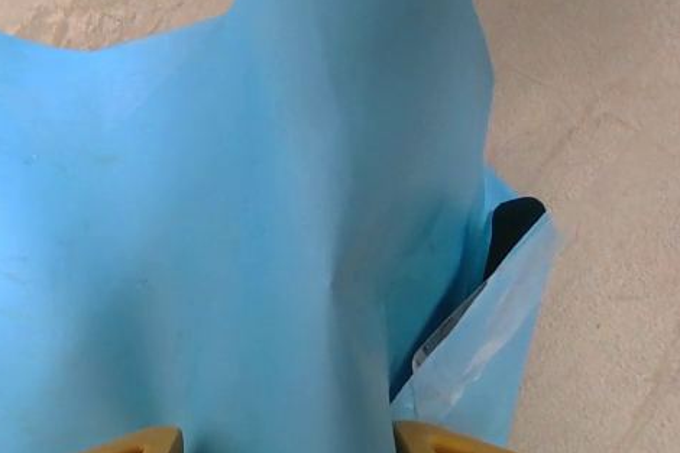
the paper at (184, 188) lateral displacement from the jaws = Left by 2 cm
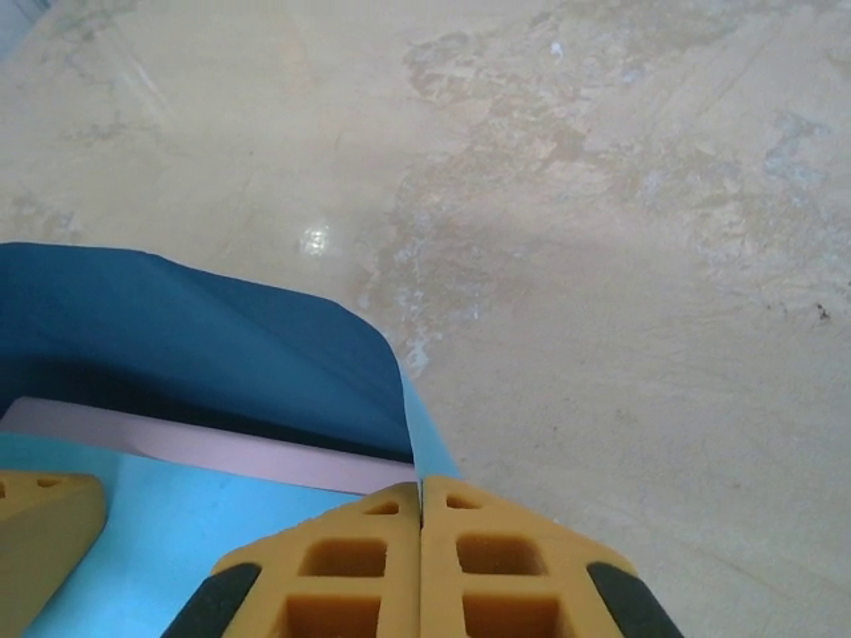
the gift box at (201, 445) lateral displacement from the jaws = Left by 6 cm
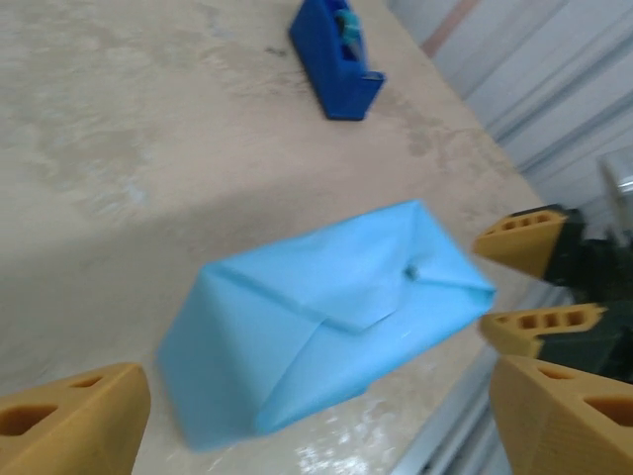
the tape dispenser lateral displacement from the jaws = Right by 2 cm
